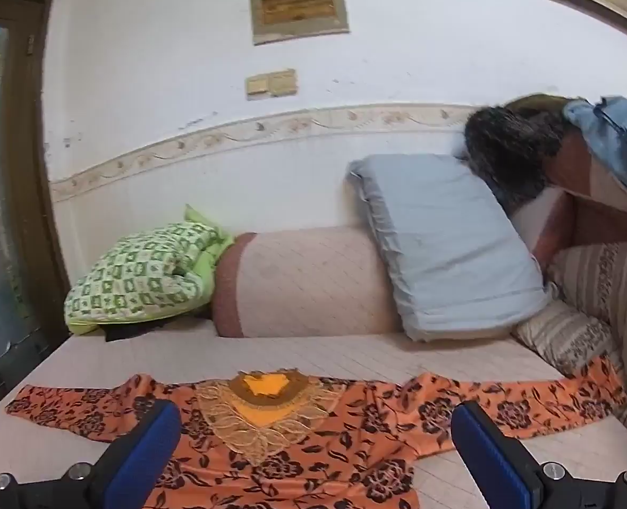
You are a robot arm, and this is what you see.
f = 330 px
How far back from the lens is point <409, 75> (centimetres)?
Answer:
roughly 94.1 cm
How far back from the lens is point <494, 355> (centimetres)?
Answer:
roughly 61.4 cm
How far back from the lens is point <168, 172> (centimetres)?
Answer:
roughly 111.7 cm
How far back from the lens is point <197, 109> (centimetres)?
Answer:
roughly 104.8 cm
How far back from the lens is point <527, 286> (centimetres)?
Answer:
roughly 64.9 cm
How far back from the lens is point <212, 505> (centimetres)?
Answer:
roughly 33.3 cm
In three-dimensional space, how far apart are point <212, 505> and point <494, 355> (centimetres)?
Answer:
roughly 62.1 cm
